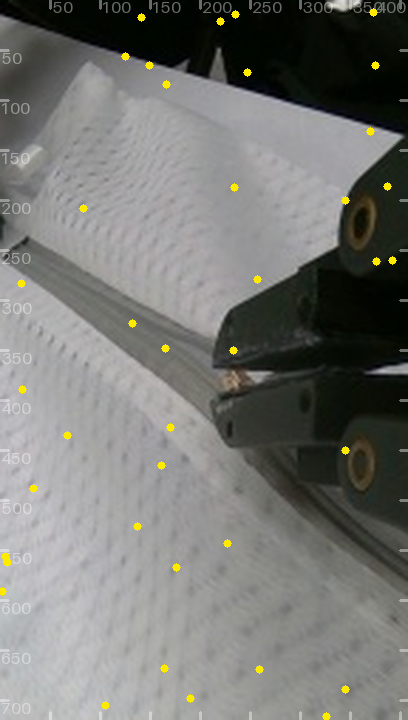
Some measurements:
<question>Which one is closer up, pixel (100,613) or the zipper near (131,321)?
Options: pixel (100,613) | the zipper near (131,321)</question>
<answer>pixel (100,613)</answer>
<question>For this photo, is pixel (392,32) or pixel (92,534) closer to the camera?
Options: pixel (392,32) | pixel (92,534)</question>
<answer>pixel (92,534)</answer>
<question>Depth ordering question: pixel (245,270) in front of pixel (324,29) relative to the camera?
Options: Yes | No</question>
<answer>Yes</answer>
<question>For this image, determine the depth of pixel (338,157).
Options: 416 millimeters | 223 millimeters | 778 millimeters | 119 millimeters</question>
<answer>223 millimeters</answer>
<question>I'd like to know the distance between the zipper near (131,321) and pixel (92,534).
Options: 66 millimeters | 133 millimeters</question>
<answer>66 millimeters</answer>
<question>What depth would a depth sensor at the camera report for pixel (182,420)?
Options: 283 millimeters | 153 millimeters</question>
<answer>153 millimeters</answer>
